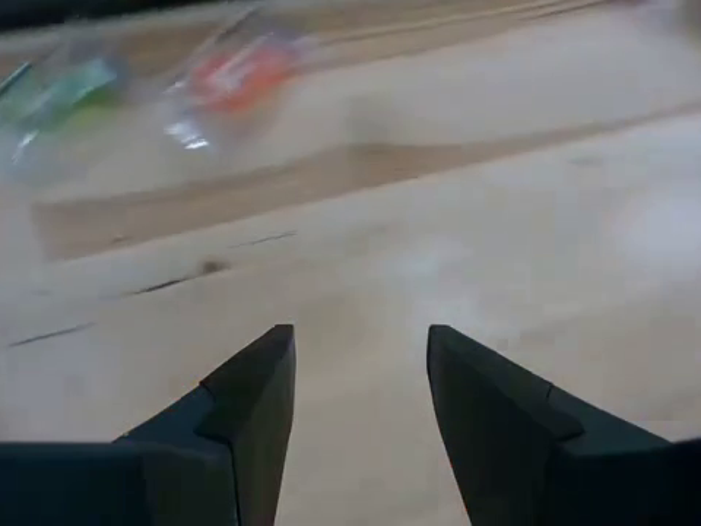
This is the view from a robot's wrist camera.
<question>Quick one: depth of the point at (x=304, y=94)? Report lengths in cm. No need to be exact. Use a full sentence.</question>
<answer>The point at (x=304, y=94) lies at roughly 21 centimetres from the camera.</answer>
<question>Give the depth of the point at (x=89, y=235) relative to the camera. Report lengths in cm. No need to be exact. Use a full sentence.</question>
<answer>Along the camera's viewing axis, the point at (x=89, y=235) is 19 centimetres out.</answer>
<question>Which of the point at (x=298, y=428) and the point at (x=659, y=401) is at the front, depth-wise? Use a full sentence.</question>
<answer>Between the point at (x=298, y=428) and the point at (x=659, y=401), the one that comes first in depth is the point at (x=298, y=428).</answer>
<question>How much distance separates the camera from the point at (x=503, y=37)? Report lengths in cm. No need to be exact. Use a full sentence.</question>
<answer>The point at (x=503, y=37) sits 24 centimetres from the camera.</answer>
<question>Which one is less deep in the scene, the point at (x=539, y=211) or the point at (x=208, y=278)? Use a full sentence.</question>
<answer>Looking at the point at (x=539, y=211) and the point at (x=208, y=278), what sits nearer the lens is the point at (x=208, y=278).</answer>
<question>The point at (x=503, y=37) and the point at (x=298, y=428): distance? Report lengths in cm. No need to be exact. Use a full sentence.</question>
<answer>The actual distance between the point at (x=503, y=37) and the point at (x=298, y=428) is close to 22 centimetres.</answer>
<question>how far apart the point at (x=659, y=401) and the point at (x=208, y=278)
Report lengths in cm. No need to be exact. Use a full sentence.</question>
<answer>The Euclidean distance from the point at (x=659, y=401) to the point at (x=208, y=278) measures 25 centimetres.</answer>
